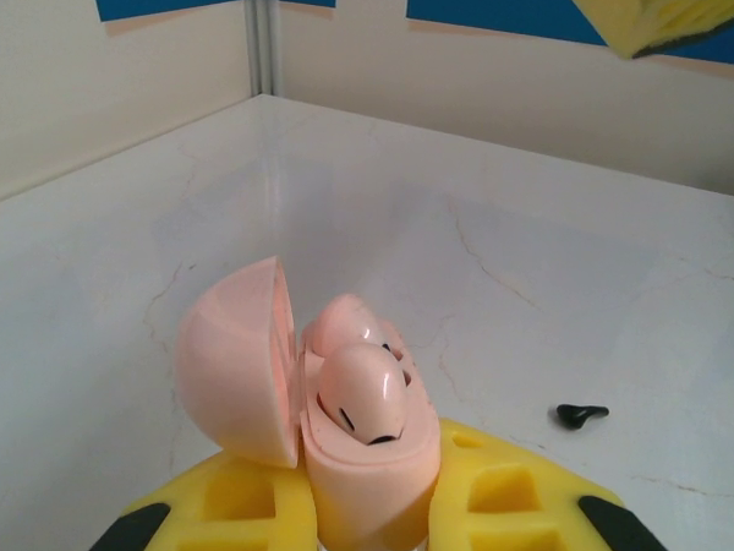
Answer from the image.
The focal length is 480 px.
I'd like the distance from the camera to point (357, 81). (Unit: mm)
Roughly 734 mm from the viewpoint.
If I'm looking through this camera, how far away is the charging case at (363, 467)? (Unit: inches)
It's roughly 2.5 in from the lens.
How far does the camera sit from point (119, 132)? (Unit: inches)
Approximately 22.9 in.
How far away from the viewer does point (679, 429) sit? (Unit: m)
0.284 m.
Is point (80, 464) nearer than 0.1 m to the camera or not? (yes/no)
no
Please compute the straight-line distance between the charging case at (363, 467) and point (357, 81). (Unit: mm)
Around 745 mm, point to point.
